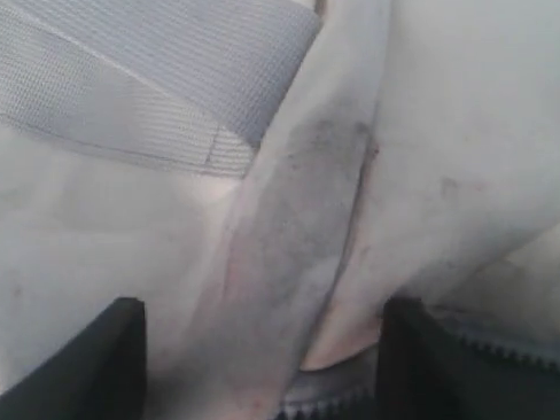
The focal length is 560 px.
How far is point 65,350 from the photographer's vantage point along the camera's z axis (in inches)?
3.55

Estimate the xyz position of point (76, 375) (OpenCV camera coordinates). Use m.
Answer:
(-0.030, 0.024, 0.083)

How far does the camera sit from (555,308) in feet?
0.411

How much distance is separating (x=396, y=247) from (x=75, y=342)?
7.0 cm

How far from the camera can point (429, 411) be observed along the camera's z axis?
97 mm

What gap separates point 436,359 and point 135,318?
5.4cm

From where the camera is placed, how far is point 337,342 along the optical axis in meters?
0.125

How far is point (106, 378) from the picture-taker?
0.093 meters

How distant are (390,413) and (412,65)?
75 millimetres

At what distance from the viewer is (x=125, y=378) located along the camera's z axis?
10.5 cm

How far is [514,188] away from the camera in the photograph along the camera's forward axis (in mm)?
121

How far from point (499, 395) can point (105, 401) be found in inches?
2.40

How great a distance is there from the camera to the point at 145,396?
0.394 ft

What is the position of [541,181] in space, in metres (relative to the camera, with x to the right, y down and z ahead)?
(0.055, -0.006, 0.122)

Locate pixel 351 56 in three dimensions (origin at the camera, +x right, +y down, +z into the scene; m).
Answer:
(0.015, -0.033, 0.121)

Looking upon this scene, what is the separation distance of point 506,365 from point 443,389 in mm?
37

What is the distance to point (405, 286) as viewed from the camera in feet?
0.418

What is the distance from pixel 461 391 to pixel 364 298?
0.041 meters
